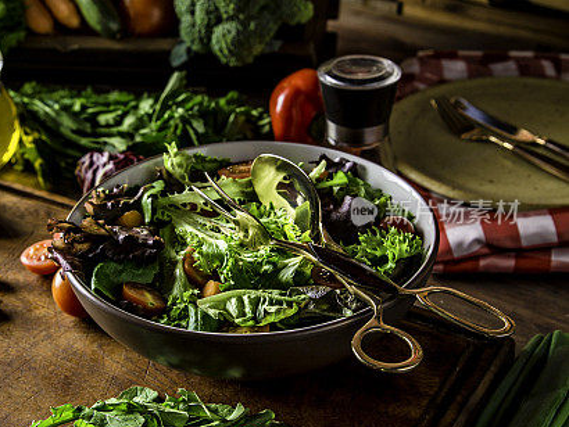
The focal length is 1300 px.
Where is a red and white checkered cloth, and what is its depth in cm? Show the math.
Pixel: (504, 221)
Endpoints: (471, 51), (510, 271)
Span in the image = sqrt((510 - 471)**2 + (271 - 51)**2) = 223 px
True span ~ 18.3 cm
Distance from the camera = focal length * true span / span in the image = 1300 * 18.3 / 223 = 106.7 cm
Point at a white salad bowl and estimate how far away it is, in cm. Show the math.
Pixel: (256, 344)
Endpoints: (108, 333), (436, 228)
Span in the image = sqrt((436 - 108)**2 + (333 - 228)**2) = 344 px
True span ~ 22.9 cm
Distance from the camera = focal length * true span / span in the image = 1300 * 22.9 / 344 = 86.5 cm
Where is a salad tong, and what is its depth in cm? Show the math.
Pixel: (343, 262)
Endpoints: (204, 173), (501, 337)
Span in the image = sqrt((501 - 204)**2 + (337 - 173)**2) = 339 px
True span ~ 23.1 cm
Distance from the camera = focal length * true span / span in the image = 1300 * 23.1 / 339 = 88.6 cm
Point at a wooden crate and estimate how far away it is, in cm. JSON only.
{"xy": [157, 50], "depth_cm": 136.5}
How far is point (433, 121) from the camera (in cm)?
121.3
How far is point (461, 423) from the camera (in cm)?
86.9
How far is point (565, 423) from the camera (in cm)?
83.6
